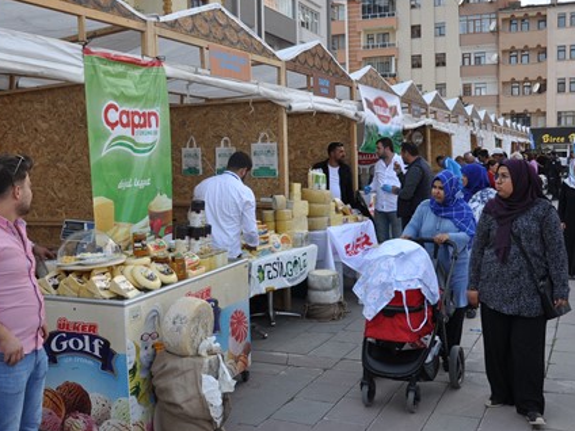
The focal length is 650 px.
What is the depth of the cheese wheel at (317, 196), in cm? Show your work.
Opposite edges: (302, 196), (332, 197)
Real size ≈ 37.6 cm
Apparent size = √((332 − 302)² + (197 − 196)²) = 30 px
Depth = focal length × real size ÷ apparent size = 650 × 37.6 ÷ 30 = 814.7 cm
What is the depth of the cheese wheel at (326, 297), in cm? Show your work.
Opposite edges: (307, 297), (342, 296)
Real size ≈ 40.5 cm
Apparent size = √((342 − 307)² + (297 − 296)²) = 35 px
Depth = focal length × real size ÷ apparent size = 650 × 40.5 ÷ 35 = 752.1 cm
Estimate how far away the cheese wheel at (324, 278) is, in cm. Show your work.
Opposite edges: (306, 280), (338, 279)
Real size ≈ 36.9 cm
Apparent size = √((338 − 306)² + (280 − 279)²) = 32 px
Depth = focal length × real size ÷ apparent size = 650 × 36.9 ÷ 32 = 749.5 cm
